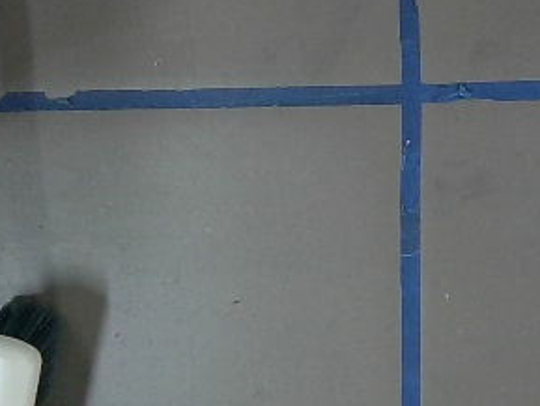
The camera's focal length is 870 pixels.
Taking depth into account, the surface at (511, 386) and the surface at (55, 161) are 27.1 centimeters apart.
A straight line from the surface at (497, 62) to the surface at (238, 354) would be 20.6 centimeters long.
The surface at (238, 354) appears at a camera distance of 47.4 centimeters.
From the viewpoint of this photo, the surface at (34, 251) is 47.5 centimeters away.
